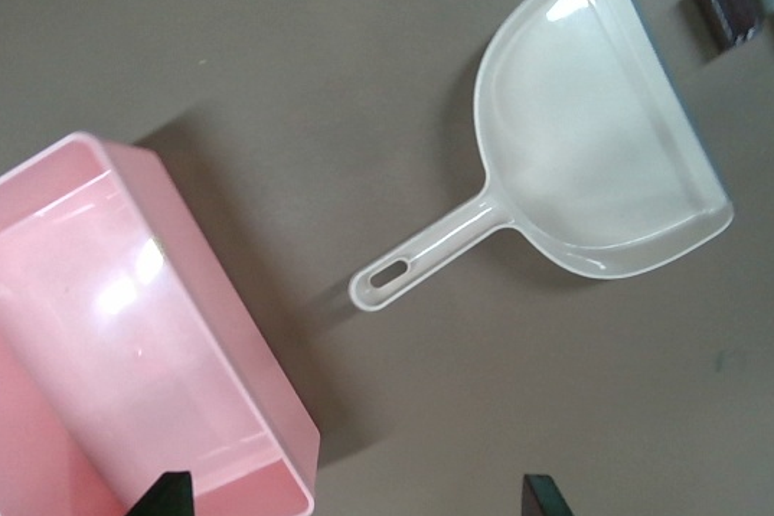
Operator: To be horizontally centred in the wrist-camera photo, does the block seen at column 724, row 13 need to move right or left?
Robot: Left.
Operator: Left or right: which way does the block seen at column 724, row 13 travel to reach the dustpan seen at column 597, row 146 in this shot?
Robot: Left.
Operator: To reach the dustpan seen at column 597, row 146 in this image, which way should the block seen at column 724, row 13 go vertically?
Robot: Down.
